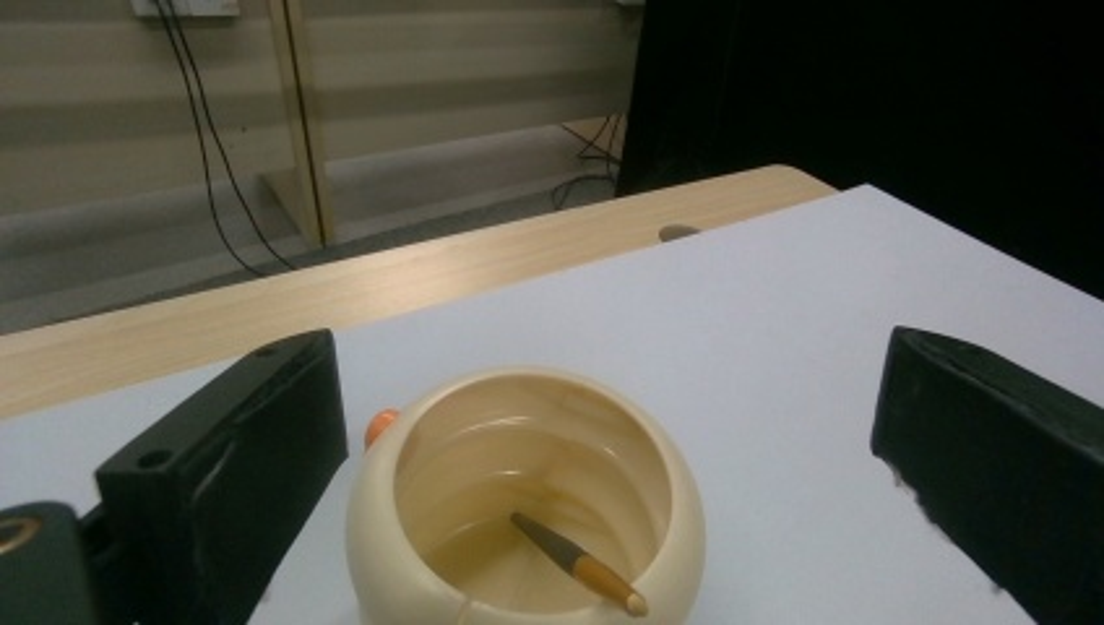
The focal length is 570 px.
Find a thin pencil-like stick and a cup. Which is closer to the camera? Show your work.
Thin pencil-like stick: pixel (581, 566), depth ≈ 14.0 cm
Cup: pixel (522, 441), depth ≈ 20.3 cm
Comparison: 14.0 < 20.3
Answer: thin pencil-like stick
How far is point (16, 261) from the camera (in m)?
1.259
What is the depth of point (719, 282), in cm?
42.4
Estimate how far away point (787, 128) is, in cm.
128.1
